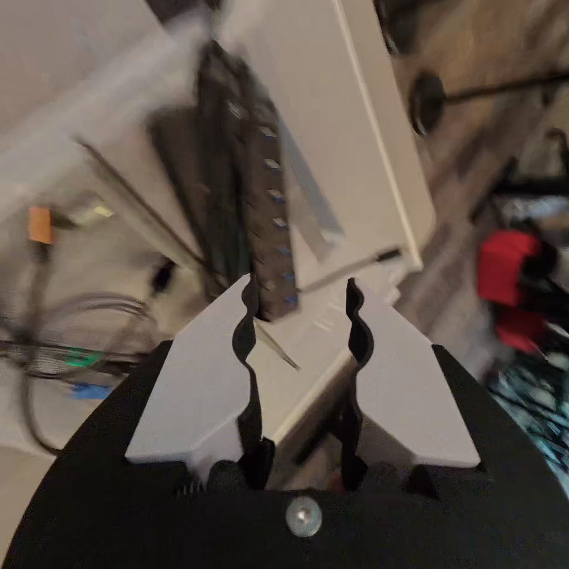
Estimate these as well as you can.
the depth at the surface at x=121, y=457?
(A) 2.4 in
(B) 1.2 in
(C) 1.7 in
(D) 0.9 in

A

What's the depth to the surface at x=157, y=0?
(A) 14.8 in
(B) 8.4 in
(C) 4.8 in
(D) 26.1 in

B

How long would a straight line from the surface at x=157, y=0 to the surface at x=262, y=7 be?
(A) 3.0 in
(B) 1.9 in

A

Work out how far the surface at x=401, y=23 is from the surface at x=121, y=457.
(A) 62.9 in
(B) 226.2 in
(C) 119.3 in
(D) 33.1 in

A

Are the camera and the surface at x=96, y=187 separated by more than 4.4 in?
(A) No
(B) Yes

B

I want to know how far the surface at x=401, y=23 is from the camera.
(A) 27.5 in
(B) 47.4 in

B

